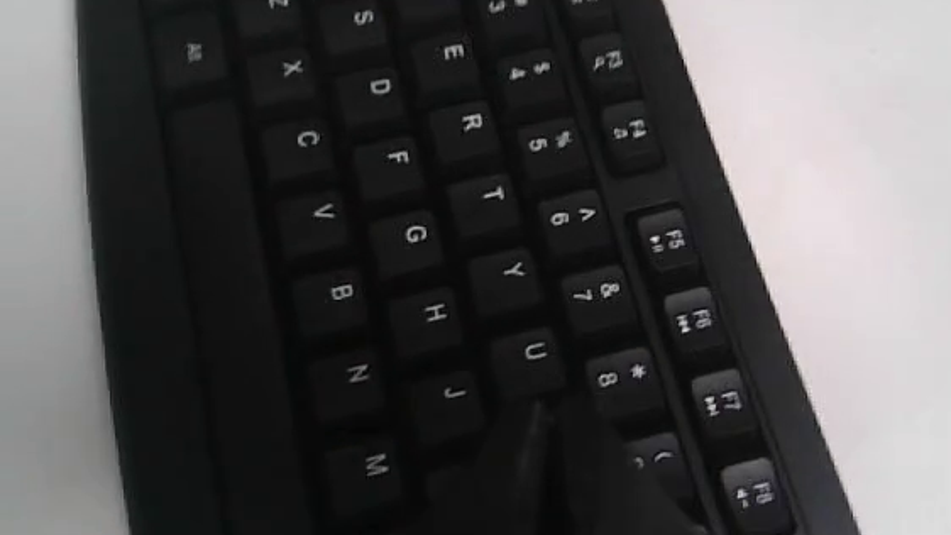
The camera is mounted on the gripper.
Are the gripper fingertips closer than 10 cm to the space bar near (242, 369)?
Yes

